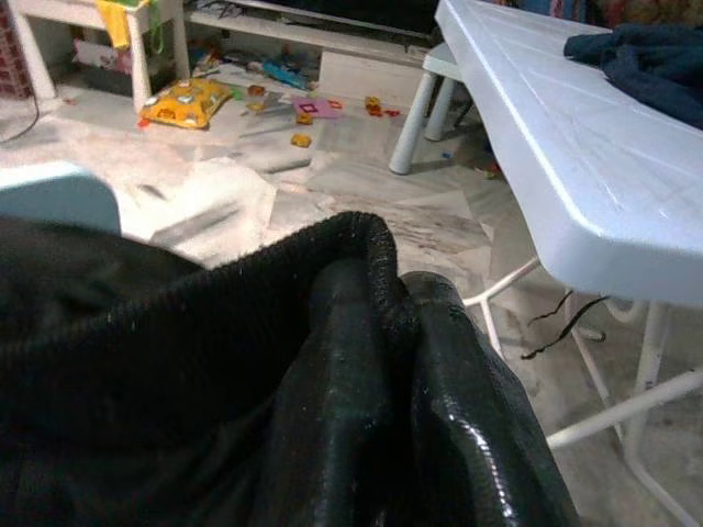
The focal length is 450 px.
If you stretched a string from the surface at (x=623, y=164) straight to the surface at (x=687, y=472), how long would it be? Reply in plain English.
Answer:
Approximately 0.993 meters.
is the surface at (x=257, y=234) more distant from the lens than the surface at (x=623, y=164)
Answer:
yes
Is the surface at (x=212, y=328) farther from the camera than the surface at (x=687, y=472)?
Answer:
no
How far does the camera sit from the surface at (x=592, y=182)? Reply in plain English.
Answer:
The camera is 0.293 meters from the surface at (x=592, y=182).
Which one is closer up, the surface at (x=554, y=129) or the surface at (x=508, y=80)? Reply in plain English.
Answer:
The surface at (x=554, y=129) sits closer.
